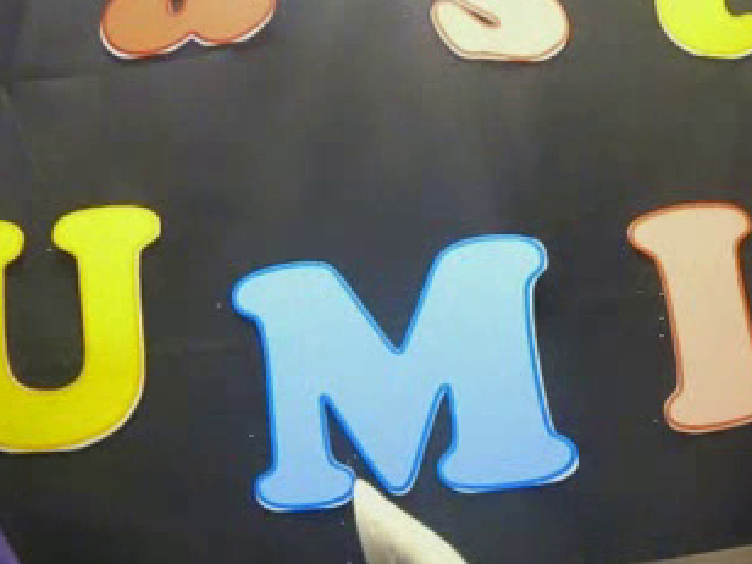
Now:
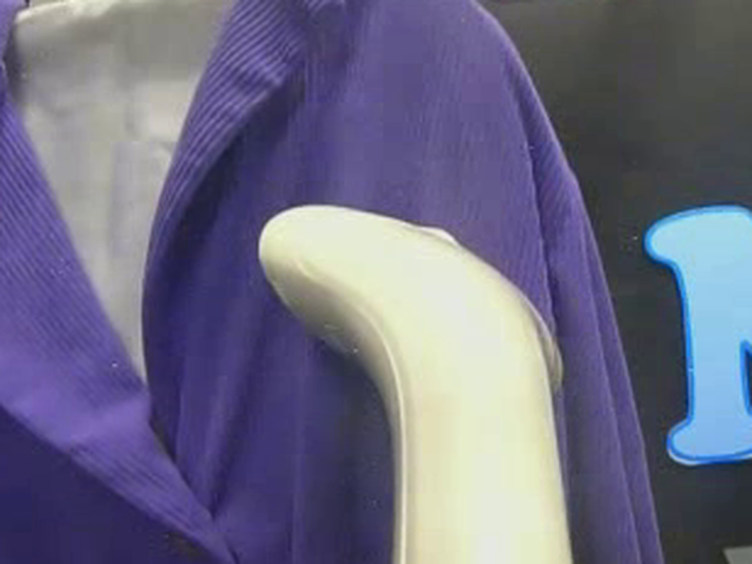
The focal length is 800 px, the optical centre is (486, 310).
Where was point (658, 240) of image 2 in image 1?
[243, 295]
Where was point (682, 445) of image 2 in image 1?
[268, 493]
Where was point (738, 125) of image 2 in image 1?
[342, 179]
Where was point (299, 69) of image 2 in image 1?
out of view
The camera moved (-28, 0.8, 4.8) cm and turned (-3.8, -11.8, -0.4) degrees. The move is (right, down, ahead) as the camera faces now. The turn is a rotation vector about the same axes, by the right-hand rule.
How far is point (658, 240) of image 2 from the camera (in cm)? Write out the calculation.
In image 1: (243, 295)
Lens distortion: too large to triangulate
Estimated depth ≈ 85.5 cm
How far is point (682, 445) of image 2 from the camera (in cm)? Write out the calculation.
In image 1: (268, 493)
Lens distortion: too large to triangulate
Estimated depth ≈ 83.1 cm
